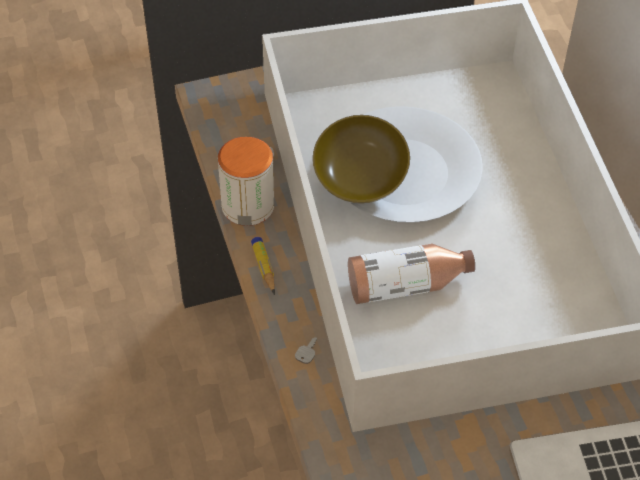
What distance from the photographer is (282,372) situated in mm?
1624

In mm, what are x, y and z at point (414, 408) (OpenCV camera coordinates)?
(116, 207, 1557)

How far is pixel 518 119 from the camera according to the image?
6.234 ft

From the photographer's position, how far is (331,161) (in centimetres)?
179.7

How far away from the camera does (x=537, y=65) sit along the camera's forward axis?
186.5cm

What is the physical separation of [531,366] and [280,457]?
39.20 inches

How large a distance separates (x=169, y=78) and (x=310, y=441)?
816 mm

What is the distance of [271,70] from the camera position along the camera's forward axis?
180.1 cm

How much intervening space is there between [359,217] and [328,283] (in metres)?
0.230

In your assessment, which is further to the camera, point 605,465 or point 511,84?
point 511,84

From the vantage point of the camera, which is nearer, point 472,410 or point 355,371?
point 355,371

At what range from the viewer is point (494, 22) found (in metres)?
1.907

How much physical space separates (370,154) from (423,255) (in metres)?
0.212

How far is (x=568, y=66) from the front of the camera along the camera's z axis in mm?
2192

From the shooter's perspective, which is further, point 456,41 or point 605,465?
point 456,41

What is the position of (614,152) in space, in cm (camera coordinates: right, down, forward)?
(48.6, -14.4, 209.6)

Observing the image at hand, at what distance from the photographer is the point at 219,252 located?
8.351ft
